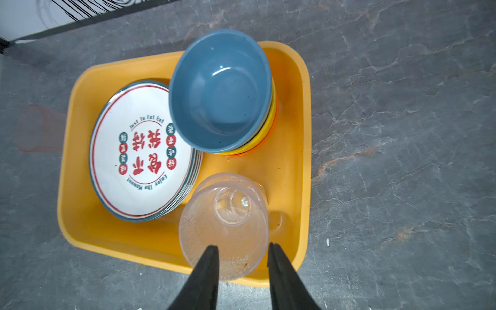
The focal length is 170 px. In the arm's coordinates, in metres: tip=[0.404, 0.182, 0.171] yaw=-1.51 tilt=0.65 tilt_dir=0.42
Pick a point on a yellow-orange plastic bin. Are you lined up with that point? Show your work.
Yellow-orange plastic bin: at (145, 242)
Spot straight below the gripper: (269, 206)
Error right in the image: about -0.170 m
Error up in the image: about -0.045 m
Image right, in the arm's axes = (cos(yaw), sin(yaw)) = (cos(-1.51), sin(-1.51)) = (0.061, -0.998)
Image up, in the arm's axes = (-sin(yaw), cos(yaw)) = (0.998, 0.061)
Move = error right * image right + error up * image up = -0.170 * (0.061, -0.998) + (-0.045) * (0.998, 0.061) = (-0.055, 0.167) m
New position = tip + move = (0.404, 0.182) + (-0.055, 0.167) = (0.349, 0.349) m
Distance to move = sqrt((-0.055)^2 + 0.167^2) = 0.176 m
Lined up (within 0.02 m)? 0.176 >= 0.02, so no
